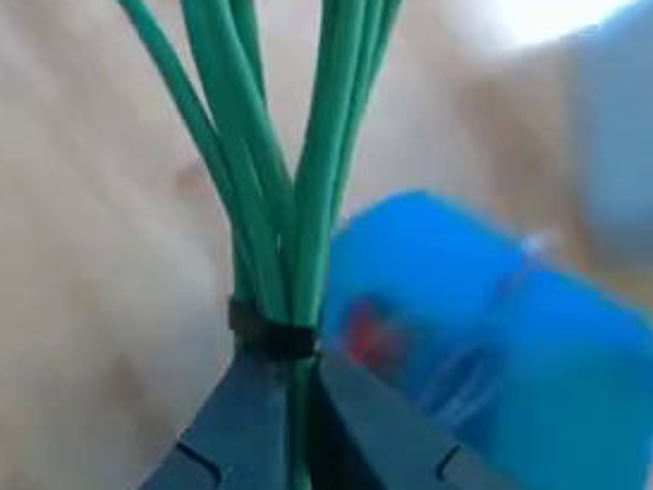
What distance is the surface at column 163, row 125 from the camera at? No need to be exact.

Roughly 27 centimeters from the viewpoint.

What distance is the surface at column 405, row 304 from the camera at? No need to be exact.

Roughly 23 centimeters from the viewpoint.

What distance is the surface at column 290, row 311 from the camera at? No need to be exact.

Roughly 10 centimeters from the viewpoint.

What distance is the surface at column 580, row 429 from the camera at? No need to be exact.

Roughly 25 centimeters from the viewpoint.

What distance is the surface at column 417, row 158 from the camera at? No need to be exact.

Roughly 33 centimeters from the viewpoint.

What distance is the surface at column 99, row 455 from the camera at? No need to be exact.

Roughly 25 centimeters from the viewpoint.

